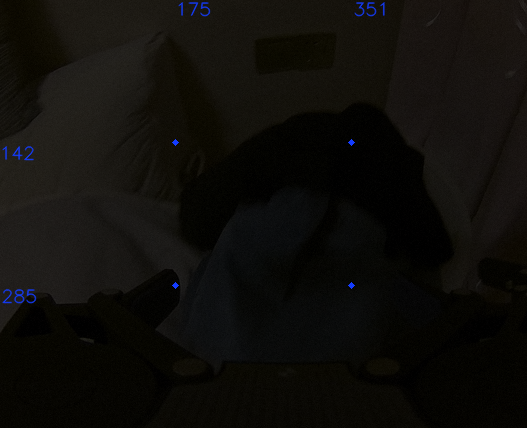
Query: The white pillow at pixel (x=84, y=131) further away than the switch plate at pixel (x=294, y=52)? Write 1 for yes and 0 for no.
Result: 0
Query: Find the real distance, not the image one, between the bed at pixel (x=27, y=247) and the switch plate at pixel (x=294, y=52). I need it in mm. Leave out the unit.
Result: 639
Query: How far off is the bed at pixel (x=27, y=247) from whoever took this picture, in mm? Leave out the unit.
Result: 427
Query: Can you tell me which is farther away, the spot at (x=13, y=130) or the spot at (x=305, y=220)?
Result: spot at (x=13, y=130)
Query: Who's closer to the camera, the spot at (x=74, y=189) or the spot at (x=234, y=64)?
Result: spot at (x=74, y=189)
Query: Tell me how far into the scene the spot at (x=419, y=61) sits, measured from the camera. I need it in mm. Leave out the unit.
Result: 520
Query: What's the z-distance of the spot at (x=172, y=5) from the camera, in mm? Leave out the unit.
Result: 503
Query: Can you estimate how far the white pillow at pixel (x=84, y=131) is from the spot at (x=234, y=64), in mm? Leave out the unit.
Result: 334
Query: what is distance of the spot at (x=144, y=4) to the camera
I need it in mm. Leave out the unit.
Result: 484
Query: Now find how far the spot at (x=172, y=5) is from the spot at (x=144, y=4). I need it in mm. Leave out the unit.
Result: 56
